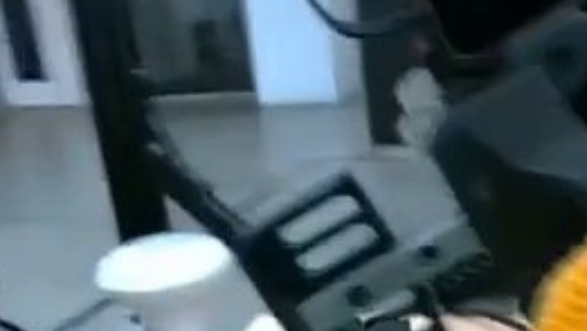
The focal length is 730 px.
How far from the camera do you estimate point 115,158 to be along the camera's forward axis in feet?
2.03

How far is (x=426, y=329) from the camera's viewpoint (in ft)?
0.63

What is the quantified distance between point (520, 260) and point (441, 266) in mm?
29

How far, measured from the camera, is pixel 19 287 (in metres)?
3.39

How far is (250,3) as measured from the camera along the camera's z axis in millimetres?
5518

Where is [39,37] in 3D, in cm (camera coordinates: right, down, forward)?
(-171.6, -88.2, 567.2)

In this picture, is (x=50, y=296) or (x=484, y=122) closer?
(x=484, y=122)

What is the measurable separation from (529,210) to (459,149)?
0.068ft

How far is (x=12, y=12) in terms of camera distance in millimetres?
5659

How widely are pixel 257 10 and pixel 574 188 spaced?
18.083ft

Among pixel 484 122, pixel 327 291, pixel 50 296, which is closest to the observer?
pixel 484 122

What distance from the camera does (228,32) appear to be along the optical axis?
5587mm

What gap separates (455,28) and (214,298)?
1.349 ft

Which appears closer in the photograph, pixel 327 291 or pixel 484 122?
pixel 484 122

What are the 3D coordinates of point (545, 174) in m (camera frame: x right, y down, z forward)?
(0.051, 0.002, 0.140)

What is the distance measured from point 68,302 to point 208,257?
2760mm

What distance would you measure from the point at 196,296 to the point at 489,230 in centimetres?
41.4

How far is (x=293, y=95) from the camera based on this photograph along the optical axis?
5.62 metres

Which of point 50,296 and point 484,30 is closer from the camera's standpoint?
point 484,30

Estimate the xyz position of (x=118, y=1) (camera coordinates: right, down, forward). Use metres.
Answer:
(-0.126, -0.122, 0.597)

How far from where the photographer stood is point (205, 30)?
5.61 metres

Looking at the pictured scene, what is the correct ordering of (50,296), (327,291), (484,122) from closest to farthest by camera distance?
(484,122) → (327,291) → (50,296)

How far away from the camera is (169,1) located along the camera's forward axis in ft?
18.36
